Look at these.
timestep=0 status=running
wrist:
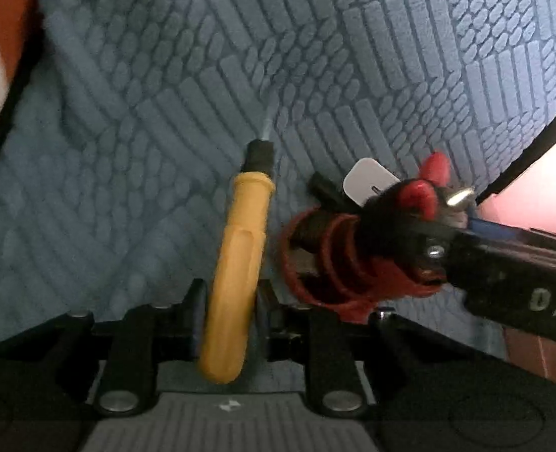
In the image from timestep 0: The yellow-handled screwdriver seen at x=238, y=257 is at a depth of 13.7 cm.
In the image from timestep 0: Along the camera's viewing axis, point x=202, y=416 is 5.8 cm out.
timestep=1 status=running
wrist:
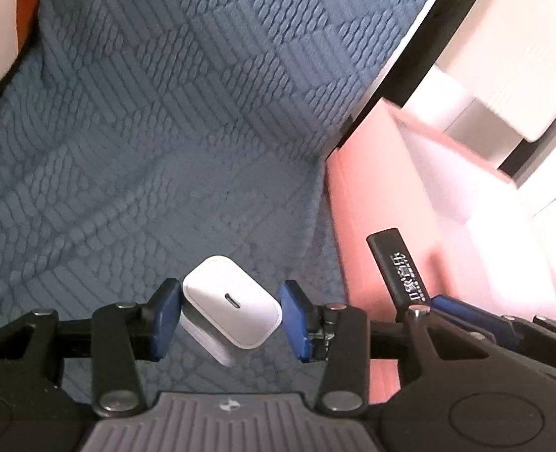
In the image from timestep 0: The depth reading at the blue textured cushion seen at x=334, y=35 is 16.5 cm.
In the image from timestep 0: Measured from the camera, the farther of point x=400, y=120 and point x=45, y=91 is point x=400, y=120.
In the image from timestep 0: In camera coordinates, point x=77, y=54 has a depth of 12.7 cm.
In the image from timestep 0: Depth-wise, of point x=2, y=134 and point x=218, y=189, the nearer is point x=2, y=134.
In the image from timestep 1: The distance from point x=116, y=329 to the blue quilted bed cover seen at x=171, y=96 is 31.8 cm.
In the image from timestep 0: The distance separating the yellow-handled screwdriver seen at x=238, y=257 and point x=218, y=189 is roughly 7.2 cm.
